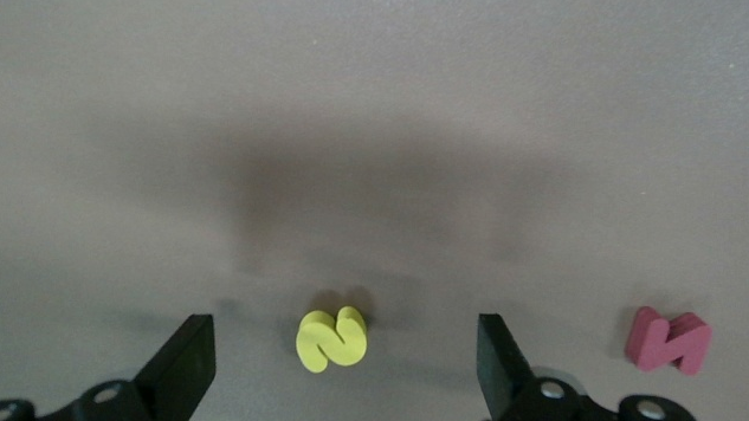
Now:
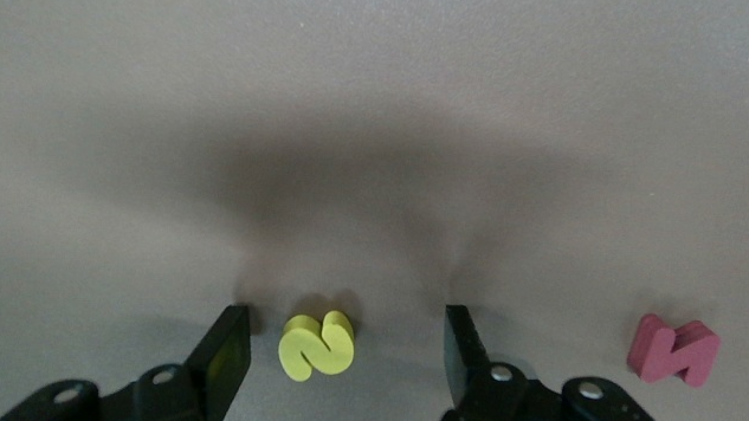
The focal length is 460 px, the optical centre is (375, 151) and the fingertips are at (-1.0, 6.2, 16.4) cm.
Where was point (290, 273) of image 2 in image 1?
[304, 271]
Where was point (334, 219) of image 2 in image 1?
[344, 220]
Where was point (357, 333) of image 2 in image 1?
[369, 327]
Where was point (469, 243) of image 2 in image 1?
[474, 242]
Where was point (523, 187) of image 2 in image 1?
[523, 188]
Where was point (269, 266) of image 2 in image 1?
[284, 265]
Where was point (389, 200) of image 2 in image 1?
[398, 202]
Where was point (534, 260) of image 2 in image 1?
[535, 257]
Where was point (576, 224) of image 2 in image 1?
[574, 222]
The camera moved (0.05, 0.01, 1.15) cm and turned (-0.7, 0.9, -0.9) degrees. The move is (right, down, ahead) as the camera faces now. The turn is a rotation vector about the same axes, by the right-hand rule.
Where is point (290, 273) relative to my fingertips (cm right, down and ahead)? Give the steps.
Same point in image 1: (304, 271)
Lens distortion: small
Without the rotation = (304, 271) rotated by (0.7, -0.9, 0.9) degrees = (295, 264)
Shift in y = 264 - 273 = -9 px, too small to triangulate
Estimated depth ≈ 14.9 cm
Right of the camera = (x - centre x) * depth / focal length = (290 - 375) * 14.9 / 460 = -2.8 cm
Down from the camera = (y - centre y) * depth / focal length = (273 - 151) * 14.9 / 460 = 4.0 cm
From the fingertips = (right, down, depth) - fingertips = (-2.8, 4.0, 14.9) - (-1.0, 6.2, 16.4) = (-1.8, -2.2, -1.5) cm
Between the fingers? no
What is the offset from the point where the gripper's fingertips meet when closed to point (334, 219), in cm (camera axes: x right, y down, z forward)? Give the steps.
Same point in image 1: (344, 220)
Lens distortion: small
Without the rotation = (344, 220) rotated by (0.7, -0.9, 0.9) degrees = (336, 214)
Shift in y = 214 - 219 = -5 px, too small to triangulate
Estimated depth ≈ 14.5 cm
Right of the camera = (x - centre x) * depth / focal length = (334 - 375) * 14.5 / 460 = -1.3 cm
Down from the camera = (y - centre y) * depth / focal length = (219 - 151) * 14.5 / 460 = 2.1 cm
From the fingertips = (right, down, depth) - fingertips = (-1.3, 2.1, 14.5) - (-1.0, 6.2, 16.4) = (-0.3, -4.1, -1.9) cm
Between the fingers? no
